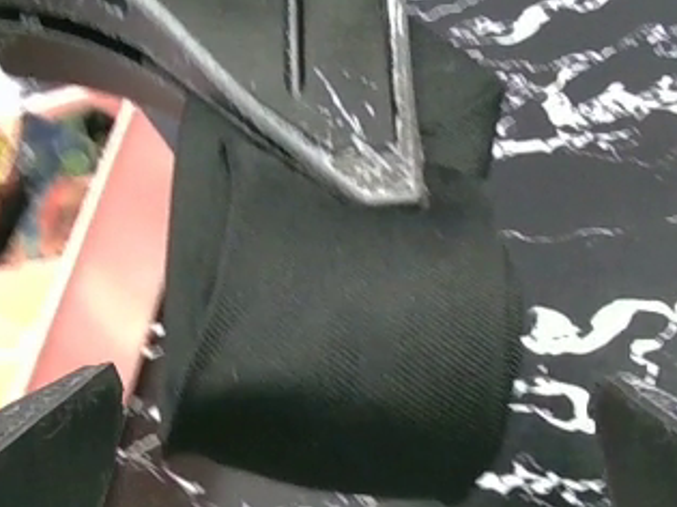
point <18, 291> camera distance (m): 0.478
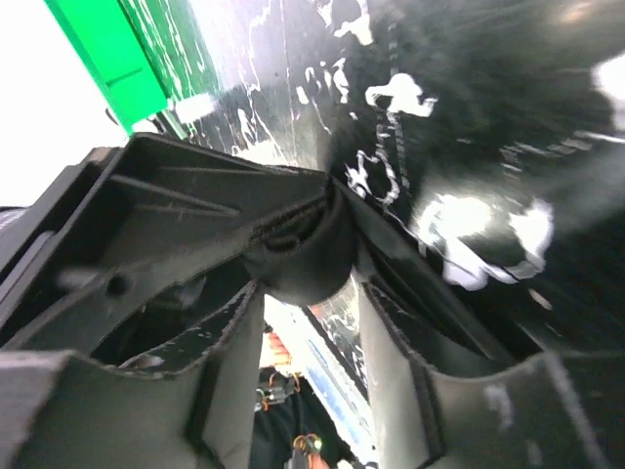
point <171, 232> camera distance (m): 0.135
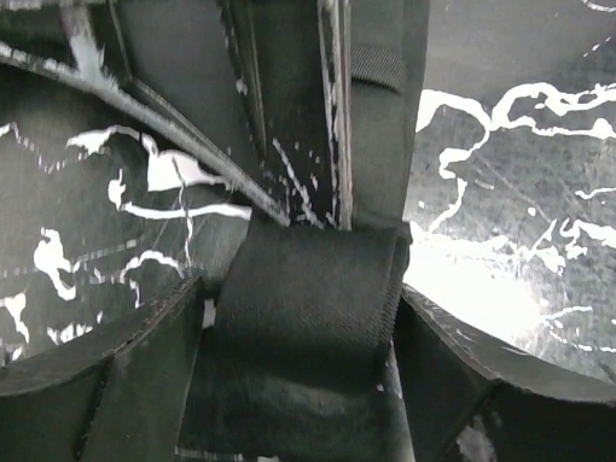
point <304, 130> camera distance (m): 0.118
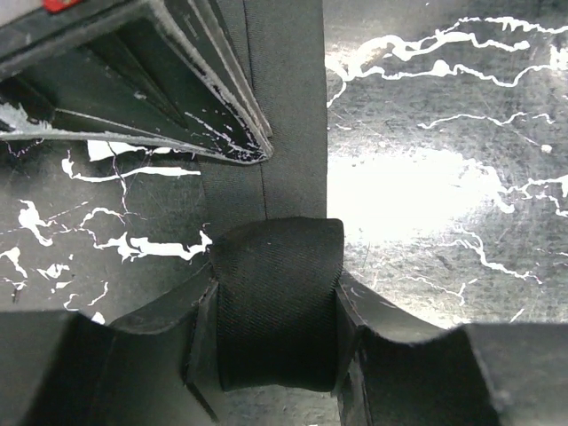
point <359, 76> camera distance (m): 0.155
